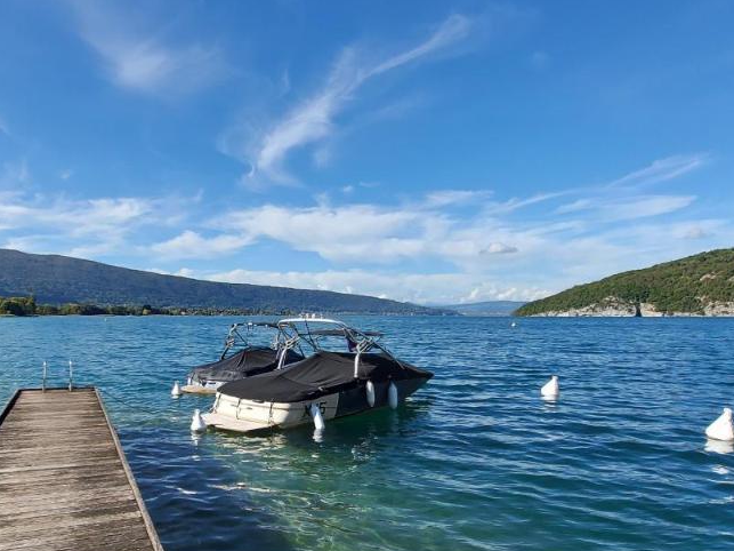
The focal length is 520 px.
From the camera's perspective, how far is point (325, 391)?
18535mm

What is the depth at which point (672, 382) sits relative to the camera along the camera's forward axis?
3303 centimetres

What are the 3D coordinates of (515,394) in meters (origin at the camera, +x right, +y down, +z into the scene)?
(7.02, 6.35, 27.73)

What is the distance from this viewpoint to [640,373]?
37.9 m

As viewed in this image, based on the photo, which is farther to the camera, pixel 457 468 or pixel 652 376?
pixel 652 376

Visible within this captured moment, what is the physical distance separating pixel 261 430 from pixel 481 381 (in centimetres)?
1877

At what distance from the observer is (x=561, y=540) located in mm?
10344

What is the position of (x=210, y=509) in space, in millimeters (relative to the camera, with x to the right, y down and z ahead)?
(-3459, 5208, 10502)

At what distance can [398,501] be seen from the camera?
11.8 m

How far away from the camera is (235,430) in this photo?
17.1m

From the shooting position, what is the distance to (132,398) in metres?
22.6

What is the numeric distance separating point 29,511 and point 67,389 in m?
11.9

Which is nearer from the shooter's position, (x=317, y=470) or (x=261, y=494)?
(x=261, y=494)

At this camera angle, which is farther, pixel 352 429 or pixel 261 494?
pixel 352 429

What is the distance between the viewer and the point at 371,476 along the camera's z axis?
1359 centimetres

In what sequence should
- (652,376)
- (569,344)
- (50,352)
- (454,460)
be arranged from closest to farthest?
1. (454,460)
2. (652,376)
3. (50,352)
4. (569,344)

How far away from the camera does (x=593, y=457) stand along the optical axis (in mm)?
16321

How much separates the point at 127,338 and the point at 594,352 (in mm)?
54988

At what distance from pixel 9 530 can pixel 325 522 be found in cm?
606

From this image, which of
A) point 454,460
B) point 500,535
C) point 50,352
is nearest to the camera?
point 500,535

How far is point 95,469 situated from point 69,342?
58375mm

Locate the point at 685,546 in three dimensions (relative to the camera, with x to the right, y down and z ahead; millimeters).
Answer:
(5692, 5153, 10464)

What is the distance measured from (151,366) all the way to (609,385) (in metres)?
29.1
